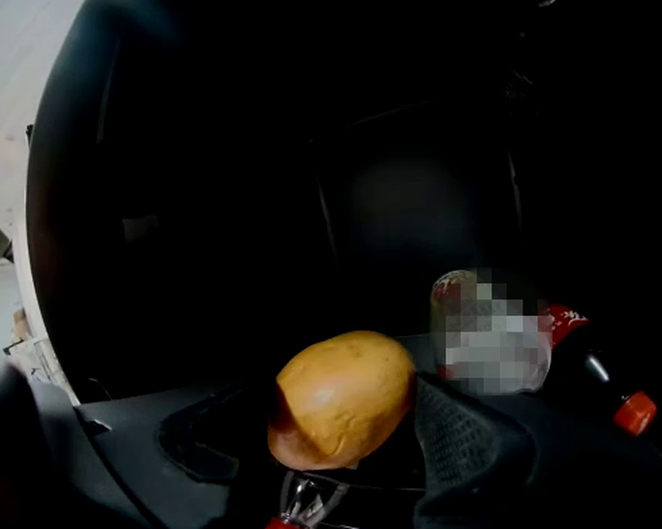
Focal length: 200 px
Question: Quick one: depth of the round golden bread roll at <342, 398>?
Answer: 7.4 cm.

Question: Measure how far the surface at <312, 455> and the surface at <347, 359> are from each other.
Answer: 4.6 cm.

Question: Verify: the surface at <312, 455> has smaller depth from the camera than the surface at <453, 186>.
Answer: Yep.

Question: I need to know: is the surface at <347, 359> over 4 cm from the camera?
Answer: Yep.

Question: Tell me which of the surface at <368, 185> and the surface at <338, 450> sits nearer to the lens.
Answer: The surface at <338, 450>.

